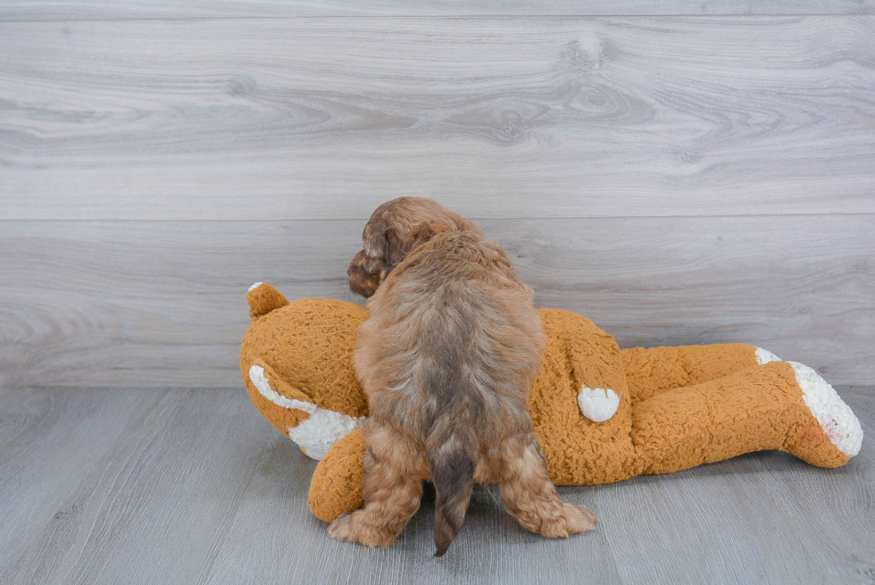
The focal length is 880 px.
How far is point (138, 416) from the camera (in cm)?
113.5
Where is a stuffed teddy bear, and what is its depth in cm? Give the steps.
Location: (566, 399)
Opposite edges: (245, 381), (856, 422)
Apparent span = √((856 − 245)² + (422 − 381)²) = 612 px
True span ≈ 66.0 cm
Distance = focal length × true span ÷ apparent span = 880 × 66.0 ÷ 612 = 94.9 cm
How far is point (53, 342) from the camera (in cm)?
119.8
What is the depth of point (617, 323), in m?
1.156
